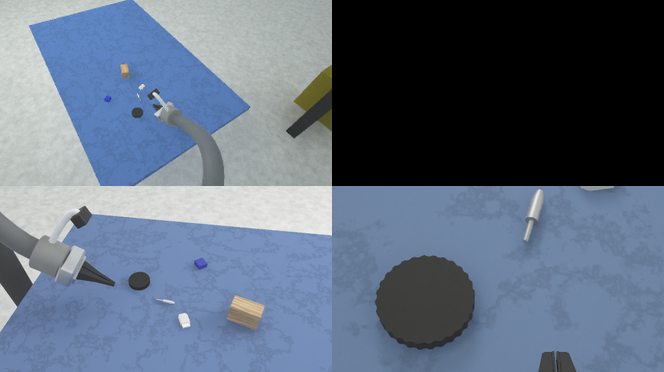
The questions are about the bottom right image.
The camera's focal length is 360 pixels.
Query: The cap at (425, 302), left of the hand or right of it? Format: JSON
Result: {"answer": "left"}
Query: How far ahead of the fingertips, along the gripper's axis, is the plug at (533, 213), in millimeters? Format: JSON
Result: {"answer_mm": 124}
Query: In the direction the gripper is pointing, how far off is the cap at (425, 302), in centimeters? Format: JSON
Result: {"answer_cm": 5.5}
